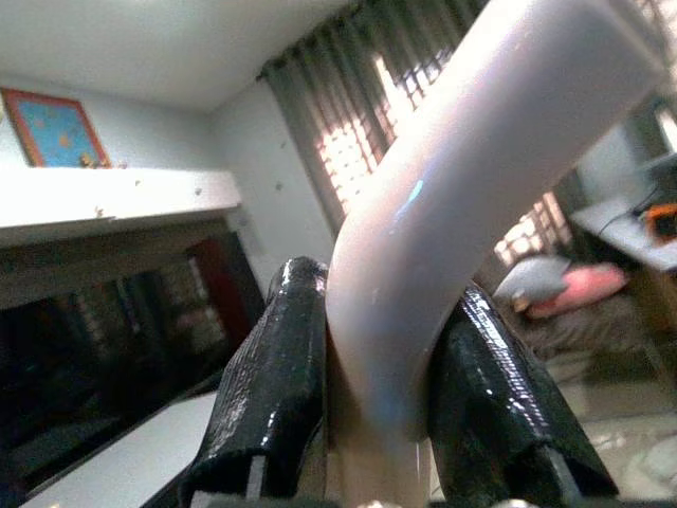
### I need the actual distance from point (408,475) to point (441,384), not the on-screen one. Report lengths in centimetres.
around 2.2 cm

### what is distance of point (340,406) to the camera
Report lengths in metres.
around 0.071 m

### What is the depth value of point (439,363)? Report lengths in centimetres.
around 6.6 cm

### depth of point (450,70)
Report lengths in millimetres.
around 66 mm

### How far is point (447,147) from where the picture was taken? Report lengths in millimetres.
around 61 mm

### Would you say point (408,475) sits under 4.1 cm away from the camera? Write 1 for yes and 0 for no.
0

